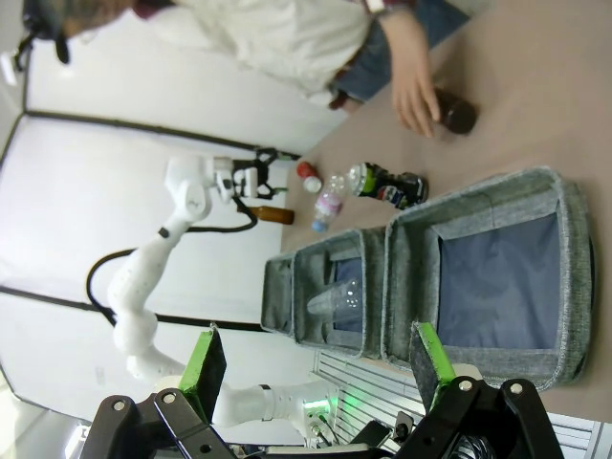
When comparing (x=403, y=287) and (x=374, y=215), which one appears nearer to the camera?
(x=403, y=287)

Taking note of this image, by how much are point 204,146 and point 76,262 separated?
920 millimetres

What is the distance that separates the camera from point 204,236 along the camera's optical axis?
1.650 metres

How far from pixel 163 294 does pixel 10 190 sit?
100.3 cm

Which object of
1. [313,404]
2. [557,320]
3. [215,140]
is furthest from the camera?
[215,140]

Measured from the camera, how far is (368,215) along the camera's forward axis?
0.739 metres

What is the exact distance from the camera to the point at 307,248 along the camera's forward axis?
759mm

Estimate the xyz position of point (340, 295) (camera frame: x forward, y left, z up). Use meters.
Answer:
(0.643, -0.064, -0.110)

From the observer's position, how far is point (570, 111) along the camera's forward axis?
0.314 m

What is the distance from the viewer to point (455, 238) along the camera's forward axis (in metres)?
0.479

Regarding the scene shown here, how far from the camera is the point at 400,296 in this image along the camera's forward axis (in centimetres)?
49.3

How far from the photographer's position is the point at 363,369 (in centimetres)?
89.2

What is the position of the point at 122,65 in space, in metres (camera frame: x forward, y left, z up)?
(1.351, 0.874, 0.813)

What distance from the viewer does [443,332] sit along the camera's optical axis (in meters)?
0.469

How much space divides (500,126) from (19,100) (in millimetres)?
2153

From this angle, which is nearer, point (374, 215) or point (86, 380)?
point (374, 215)

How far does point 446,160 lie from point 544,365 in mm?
353

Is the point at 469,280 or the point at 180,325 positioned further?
the point at 180,325

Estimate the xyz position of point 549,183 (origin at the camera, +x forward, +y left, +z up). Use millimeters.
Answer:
(314, -267, 59)

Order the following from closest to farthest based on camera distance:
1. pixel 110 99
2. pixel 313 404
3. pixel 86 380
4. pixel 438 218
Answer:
pixel 438 218
pixel 313 404
pixel 86 380
pixel 110 99

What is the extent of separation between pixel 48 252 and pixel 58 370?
0.585 m

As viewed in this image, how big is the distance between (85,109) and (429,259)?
1855 millimetres

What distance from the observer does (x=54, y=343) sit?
1305mm
